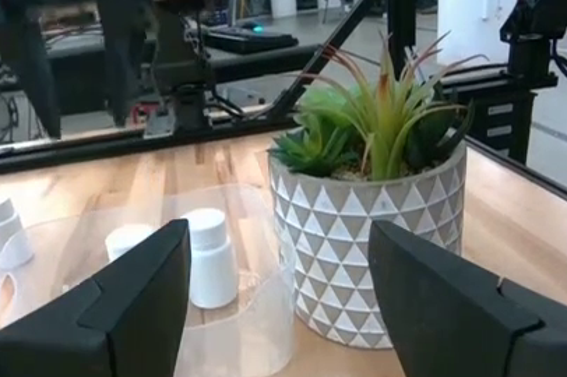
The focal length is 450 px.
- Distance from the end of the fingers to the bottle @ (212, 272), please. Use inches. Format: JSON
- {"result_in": 10.4}
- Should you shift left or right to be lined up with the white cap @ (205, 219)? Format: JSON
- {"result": "left"}
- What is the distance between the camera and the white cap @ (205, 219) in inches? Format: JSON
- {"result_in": 14.0}
